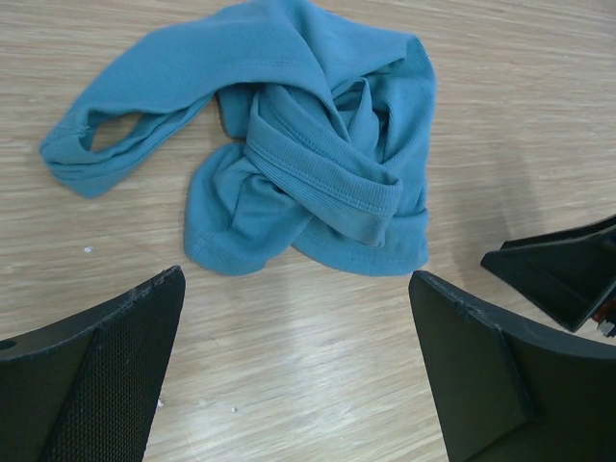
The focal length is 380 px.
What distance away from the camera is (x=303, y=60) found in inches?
9.52

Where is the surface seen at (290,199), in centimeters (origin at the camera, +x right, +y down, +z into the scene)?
(-1.2, -2.2, 24.6)

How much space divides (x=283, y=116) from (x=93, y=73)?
0.13 metres

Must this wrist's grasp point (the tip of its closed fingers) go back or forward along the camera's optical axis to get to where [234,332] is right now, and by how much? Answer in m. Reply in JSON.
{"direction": "forward", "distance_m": 0.101}

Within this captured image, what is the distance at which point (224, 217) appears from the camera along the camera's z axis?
255 mm

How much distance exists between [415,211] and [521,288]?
99 mm

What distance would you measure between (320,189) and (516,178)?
0.26 metres

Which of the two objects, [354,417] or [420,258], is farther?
[420,258]

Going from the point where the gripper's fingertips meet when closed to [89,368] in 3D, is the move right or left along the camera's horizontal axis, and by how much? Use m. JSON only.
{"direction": "left", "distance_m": 0.045}

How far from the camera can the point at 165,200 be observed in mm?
252

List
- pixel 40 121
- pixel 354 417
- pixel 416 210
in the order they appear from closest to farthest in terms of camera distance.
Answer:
1. pixel 40 121
2. pixel 354 417
3. pixel 416 210

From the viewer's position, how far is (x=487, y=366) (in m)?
0.09

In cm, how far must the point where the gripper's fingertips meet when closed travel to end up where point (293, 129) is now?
12.5

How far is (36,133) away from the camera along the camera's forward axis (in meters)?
0.23

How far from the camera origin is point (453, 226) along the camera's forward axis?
1.126 feet

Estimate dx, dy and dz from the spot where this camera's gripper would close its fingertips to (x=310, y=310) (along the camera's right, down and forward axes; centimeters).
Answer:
(0.4, 3.8, 12.4)

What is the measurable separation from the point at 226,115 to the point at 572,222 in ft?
1.25

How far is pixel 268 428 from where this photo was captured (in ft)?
0.80

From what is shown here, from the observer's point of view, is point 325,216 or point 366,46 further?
point 366,46

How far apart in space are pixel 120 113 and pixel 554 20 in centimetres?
55.0

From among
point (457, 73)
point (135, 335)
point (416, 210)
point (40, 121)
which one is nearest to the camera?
point (135, 335)

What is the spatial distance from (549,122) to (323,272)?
34.5cm

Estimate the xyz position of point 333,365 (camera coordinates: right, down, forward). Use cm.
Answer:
(1.8, 9.5, 27.1)

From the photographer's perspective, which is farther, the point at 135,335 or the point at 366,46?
the point at 366,46

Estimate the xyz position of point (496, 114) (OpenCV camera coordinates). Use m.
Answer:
(0.201, -0.128, 0.402)

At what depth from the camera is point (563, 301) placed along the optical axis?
0.27m

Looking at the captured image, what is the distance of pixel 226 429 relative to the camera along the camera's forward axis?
23.5 cm
